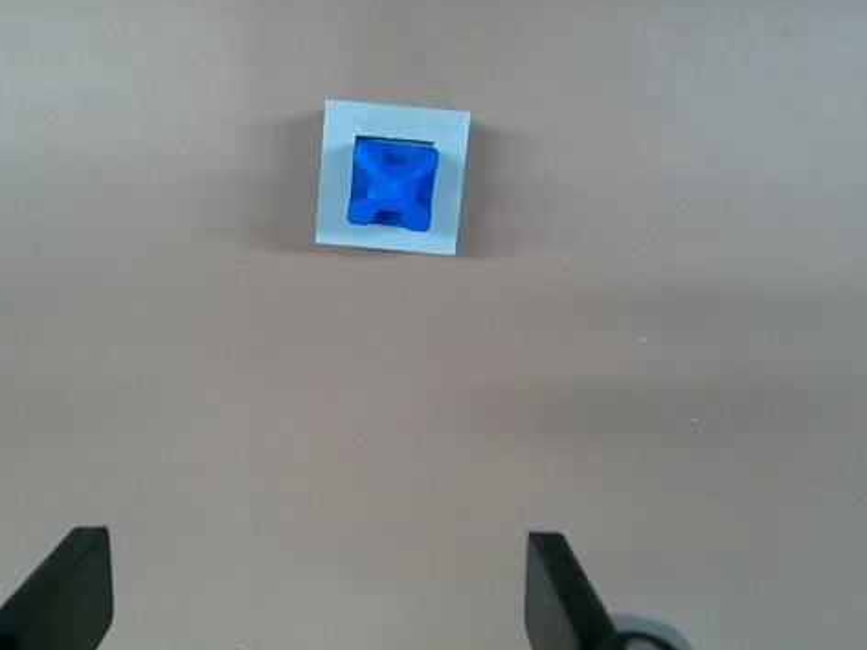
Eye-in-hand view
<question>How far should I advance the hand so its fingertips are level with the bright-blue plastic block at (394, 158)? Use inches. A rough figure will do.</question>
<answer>12</answer>
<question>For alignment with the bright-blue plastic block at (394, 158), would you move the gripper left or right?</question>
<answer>right</answer>
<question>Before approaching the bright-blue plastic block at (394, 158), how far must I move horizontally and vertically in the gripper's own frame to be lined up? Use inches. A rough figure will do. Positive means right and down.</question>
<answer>1, -4</answer>
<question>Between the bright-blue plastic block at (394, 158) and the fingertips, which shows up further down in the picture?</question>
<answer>the fingertips</answer>
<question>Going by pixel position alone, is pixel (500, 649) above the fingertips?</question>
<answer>no</answer>
